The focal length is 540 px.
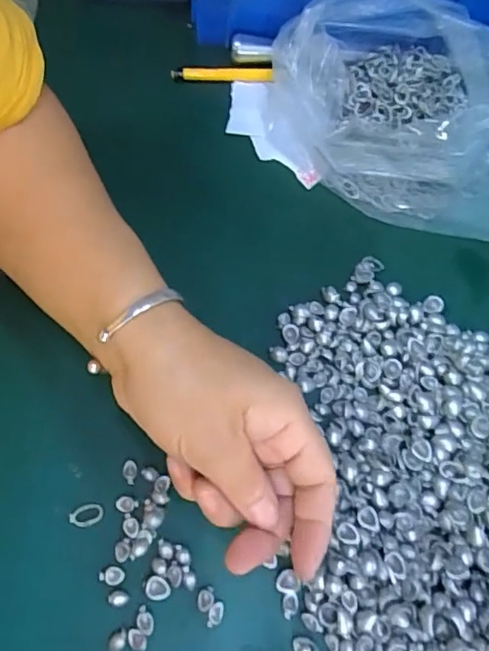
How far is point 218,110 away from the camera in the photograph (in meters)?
0.41

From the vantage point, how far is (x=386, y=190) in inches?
14.84

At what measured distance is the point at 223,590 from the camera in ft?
0.94

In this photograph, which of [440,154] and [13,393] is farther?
[440,154]

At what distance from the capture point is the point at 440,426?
1.050 ft

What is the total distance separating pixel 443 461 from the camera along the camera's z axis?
309 millimetres

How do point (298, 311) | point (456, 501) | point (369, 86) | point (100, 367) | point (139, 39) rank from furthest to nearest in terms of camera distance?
point (139, 39) > point (369, 86) > point (298, 311) > point (456, 501) > point (100, 367)

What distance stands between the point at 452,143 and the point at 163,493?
272mm

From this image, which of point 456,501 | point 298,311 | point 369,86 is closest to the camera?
point 456,501

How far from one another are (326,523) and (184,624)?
0.10 m

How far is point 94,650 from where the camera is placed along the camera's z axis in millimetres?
275

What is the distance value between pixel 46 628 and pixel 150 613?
5.0 cm

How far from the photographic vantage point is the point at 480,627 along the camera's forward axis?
0.932 ft

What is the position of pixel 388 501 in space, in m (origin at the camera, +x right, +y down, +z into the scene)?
(0.076, 0.093, 0.307)

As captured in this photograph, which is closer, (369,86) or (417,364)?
(417,364)

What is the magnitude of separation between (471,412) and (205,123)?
272 mm

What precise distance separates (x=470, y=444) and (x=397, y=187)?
17.2cm

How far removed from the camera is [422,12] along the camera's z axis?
36.6 cm

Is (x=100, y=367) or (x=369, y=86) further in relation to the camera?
(x=369, y=86)

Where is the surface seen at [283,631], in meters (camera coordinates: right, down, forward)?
(0.019, 0.150, 0.289)

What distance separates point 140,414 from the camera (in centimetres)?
24.0

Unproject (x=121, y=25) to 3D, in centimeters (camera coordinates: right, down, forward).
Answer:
(-10.5, -25.7, 43.4)

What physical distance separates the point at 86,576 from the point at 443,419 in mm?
209
